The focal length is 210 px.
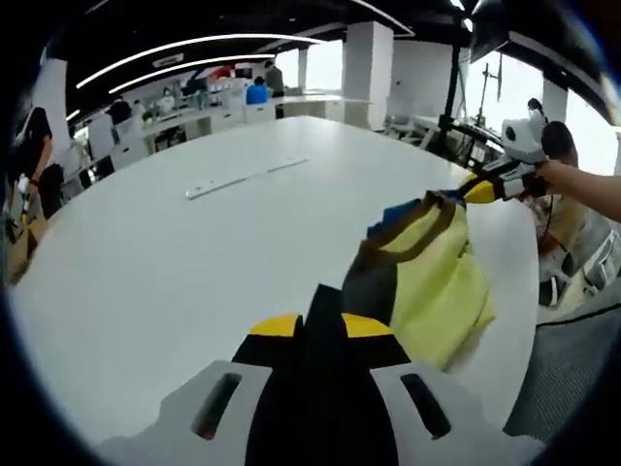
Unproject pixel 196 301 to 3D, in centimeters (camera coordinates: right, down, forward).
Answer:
(-13.1, 7.6, 18.2)

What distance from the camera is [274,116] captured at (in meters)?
2.15

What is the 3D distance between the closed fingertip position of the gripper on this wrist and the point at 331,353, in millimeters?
56

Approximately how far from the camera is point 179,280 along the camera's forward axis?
0.654ft

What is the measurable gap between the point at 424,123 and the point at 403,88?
8.449ft

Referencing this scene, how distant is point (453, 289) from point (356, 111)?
12.296 feet

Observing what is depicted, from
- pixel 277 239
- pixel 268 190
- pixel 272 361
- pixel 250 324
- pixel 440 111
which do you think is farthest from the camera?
pixel 440 111

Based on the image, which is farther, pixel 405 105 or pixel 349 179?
pixel 405 105

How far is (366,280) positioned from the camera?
0.607ft

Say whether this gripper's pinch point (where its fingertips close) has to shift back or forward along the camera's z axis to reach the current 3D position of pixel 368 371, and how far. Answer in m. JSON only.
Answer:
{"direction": "back", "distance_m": 0.063}

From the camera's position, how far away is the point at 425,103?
3194 millimetres

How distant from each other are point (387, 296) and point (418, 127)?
2.41 metres

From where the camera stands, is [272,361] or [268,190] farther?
[268,190]

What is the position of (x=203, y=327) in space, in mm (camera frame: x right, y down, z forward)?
(-112, 95, 160)

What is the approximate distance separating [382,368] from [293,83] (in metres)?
6.27

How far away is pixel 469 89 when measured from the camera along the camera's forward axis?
245.4cm

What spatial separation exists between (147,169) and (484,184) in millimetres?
857

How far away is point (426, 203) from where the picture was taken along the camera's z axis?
23.6 centimetres

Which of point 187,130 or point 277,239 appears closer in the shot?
point 277,239

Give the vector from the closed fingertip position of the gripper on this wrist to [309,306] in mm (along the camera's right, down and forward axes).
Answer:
(-7, 24, 66)

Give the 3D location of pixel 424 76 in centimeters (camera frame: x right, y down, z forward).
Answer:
(213.2, -310.8, 289.2)

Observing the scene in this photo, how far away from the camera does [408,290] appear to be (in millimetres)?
159

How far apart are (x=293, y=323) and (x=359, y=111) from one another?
3819mm

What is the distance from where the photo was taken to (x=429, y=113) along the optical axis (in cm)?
323.4

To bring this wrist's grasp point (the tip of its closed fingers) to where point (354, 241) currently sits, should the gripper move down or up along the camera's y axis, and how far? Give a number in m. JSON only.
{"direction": "up", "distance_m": 0.036}

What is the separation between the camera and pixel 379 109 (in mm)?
3371

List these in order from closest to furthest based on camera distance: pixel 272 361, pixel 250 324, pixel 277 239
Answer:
pixel 272 361 < pixel 250 324 < pixel 277 239
